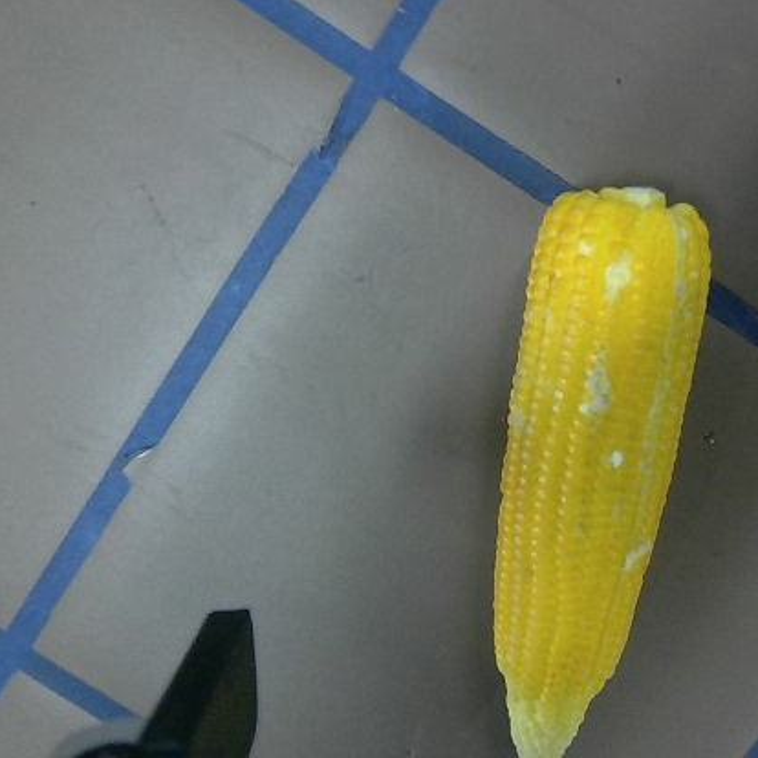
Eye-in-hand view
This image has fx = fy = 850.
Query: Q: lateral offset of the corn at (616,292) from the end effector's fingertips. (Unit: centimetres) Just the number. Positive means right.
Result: 3.4
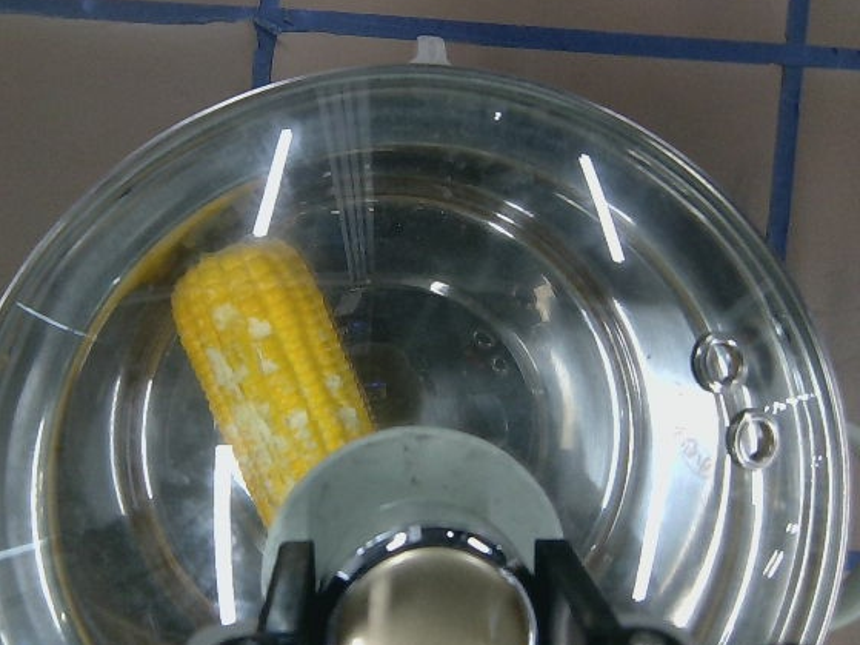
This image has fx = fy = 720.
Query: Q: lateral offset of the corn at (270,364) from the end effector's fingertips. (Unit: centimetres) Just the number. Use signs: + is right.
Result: -4.4
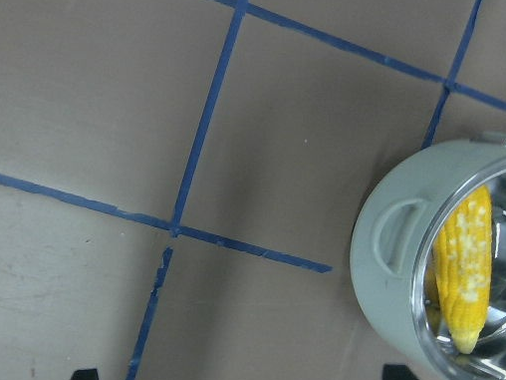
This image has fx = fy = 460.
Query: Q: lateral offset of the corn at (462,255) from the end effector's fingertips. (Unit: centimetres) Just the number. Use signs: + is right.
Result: 23.3
